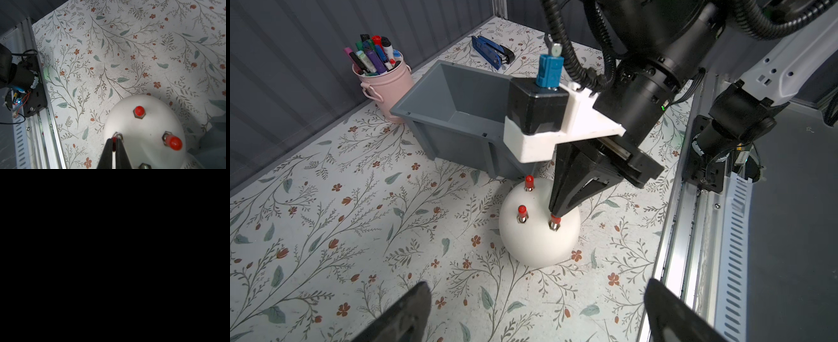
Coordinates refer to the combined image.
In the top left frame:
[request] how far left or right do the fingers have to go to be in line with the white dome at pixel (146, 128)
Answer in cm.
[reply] 3.4 centimetres to the right, roughly.
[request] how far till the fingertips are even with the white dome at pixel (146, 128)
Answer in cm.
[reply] Close to 1.8 centimetres.
